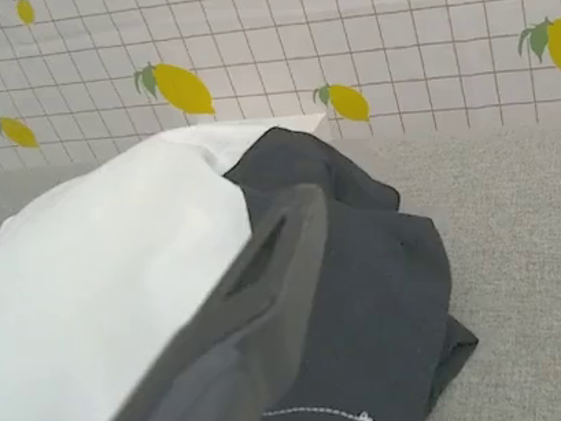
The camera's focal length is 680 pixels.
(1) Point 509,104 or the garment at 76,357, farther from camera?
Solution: point 509,104
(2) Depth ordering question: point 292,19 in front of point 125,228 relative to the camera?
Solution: no
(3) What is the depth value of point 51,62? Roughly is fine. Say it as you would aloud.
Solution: one hundred thirteen centimetres
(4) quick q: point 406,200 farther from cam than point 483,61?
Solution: no
